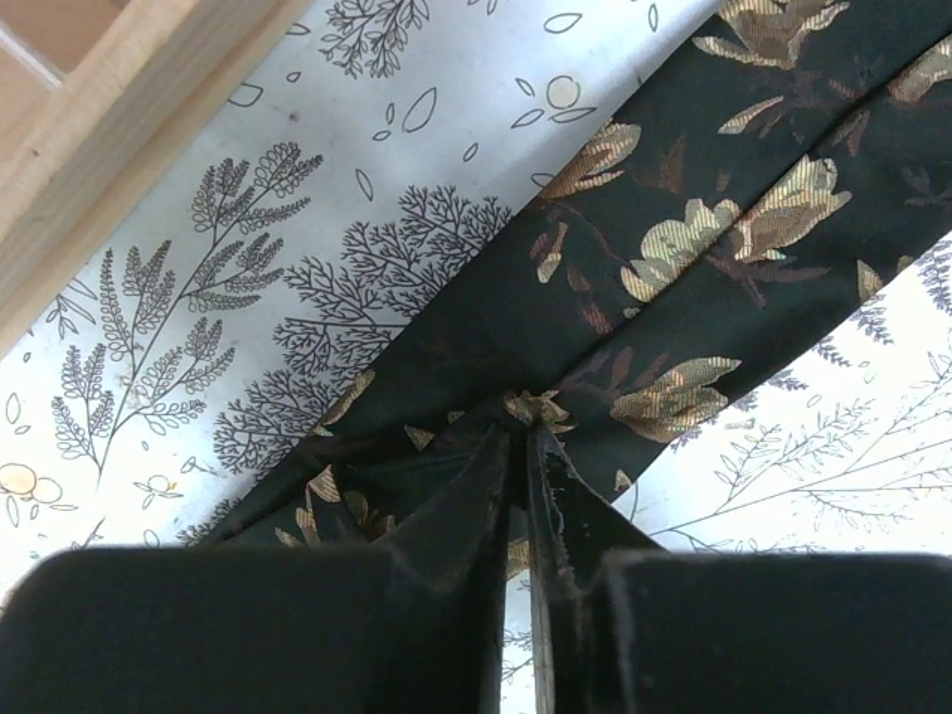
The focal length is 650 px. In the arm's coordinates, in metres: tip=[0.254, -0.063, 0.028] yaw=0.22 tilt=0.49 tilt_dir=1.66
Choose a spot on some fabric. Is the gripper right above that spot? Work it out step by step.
Fabric: pixel (810, 142)
Where the gripper would land: (517, 406)
Gap right in the picture: about 0.070 m
Gap up in the picture: about 0.063 m
Picture right, in the arm's axes = (cos(yaw), sin(yaw)) = (cos(0.22), sin(0.22)) = (0.976, 0.218)
Picture up, in the arm's axes = (-sin(yaw), cos(yaw)) = (-0.218, 0.976)
Move = gap right * picture right + gap up * picture up = 0.070 * (0.976, 0.218) + 0.063 * (-0.218, 0.976) = (0.055, 0.077) m
Goal = tip + move = (0.254, -0.063) + (0.055, 0.077) = (0.309, 0.014) m
Length of the move = sqrt(0.055^2 + 0.077^2) = 0.095 m
Lined up (within 0.02 m)? 0.095 >= 0.02, so no
